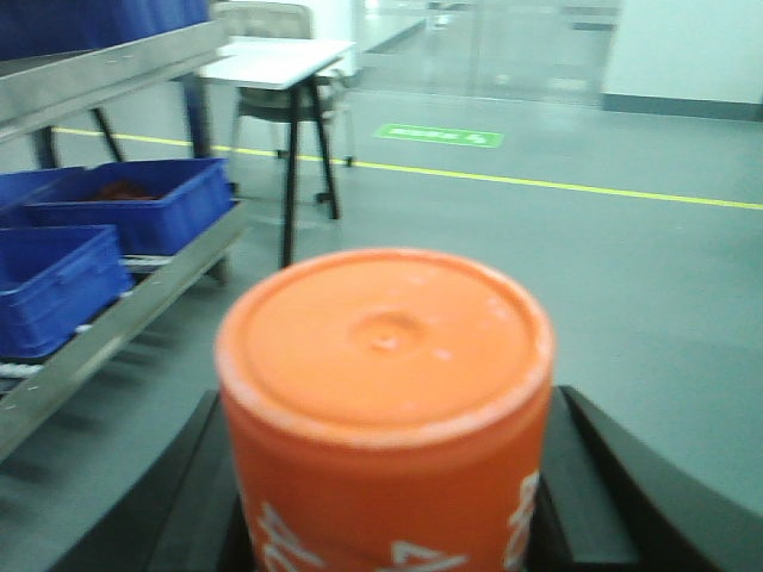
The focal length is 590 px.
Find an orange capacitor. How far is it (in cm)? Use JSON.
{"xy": [385, 372], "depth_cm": 7.7}
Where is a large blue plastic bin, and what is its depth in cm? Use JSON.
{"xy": [60, 273], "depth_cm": 123.3}
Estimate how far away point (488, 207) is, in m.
2.909
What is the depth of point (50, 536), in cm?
123.9
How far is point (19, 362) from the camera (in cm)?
123.7
